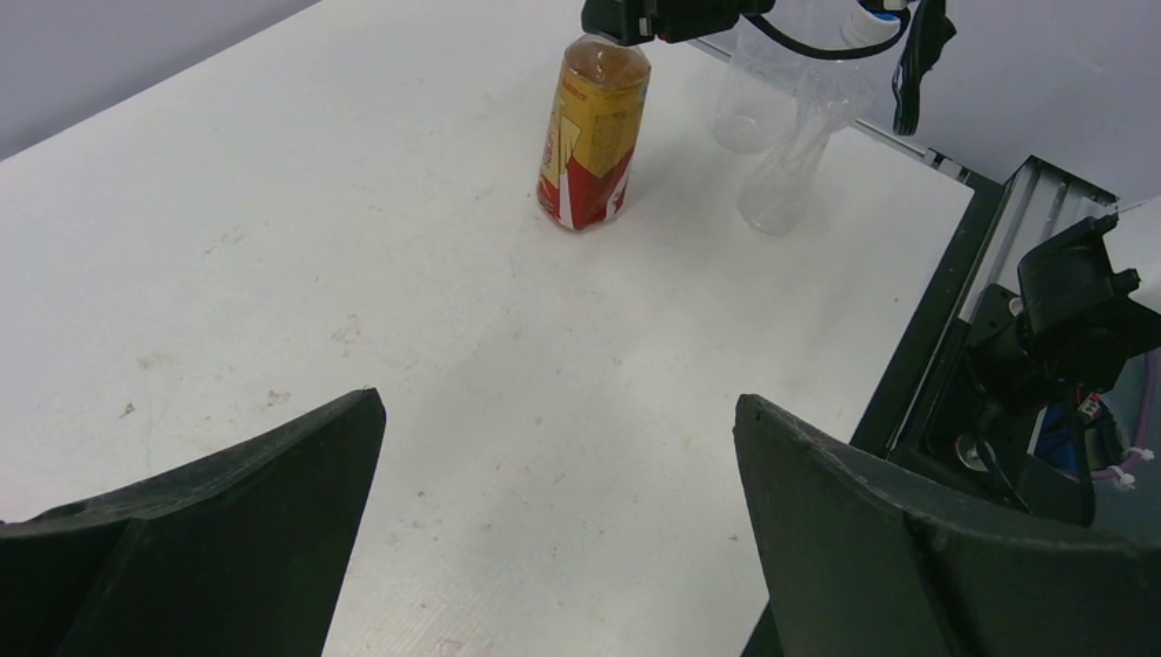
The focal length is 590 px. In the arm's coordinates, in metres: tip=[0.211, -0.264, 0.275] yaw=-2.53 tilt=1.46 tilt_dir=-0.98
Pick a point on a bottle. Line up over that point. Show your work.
Bottle: pixel (598, 103)
Going straight down, the gripper lands at: (523, 589)
Gap right in the picture: about 0.031 m
Gap up in the picture: about 0.296 m
Picture right, in the arm's axes = (cos(yaw), sin(yaw)) = (cos(-2.53), sin(-2.53)) = (-0.819, -0.574)
Picture up, in the arm's axes = (-sin(yaw), cos(yaw)) = (0.574, -0.819)
Move = gap right * picture right + gap up * picture up = 0.031 * (-0.819, -0.574) + 0.296 * (0.574, -0.819) = (0.145, -0.260) m
New position = tip + move = (0.211, -0.264) + (0.145, -0.260) = (0.356, -0.524) m
Length of the move = sqrt(0.145^2 + (-0.260)^2) = 0.298 m
Lined up to begin with (within 0.02 m)? 0.298 >= 0.02, so no
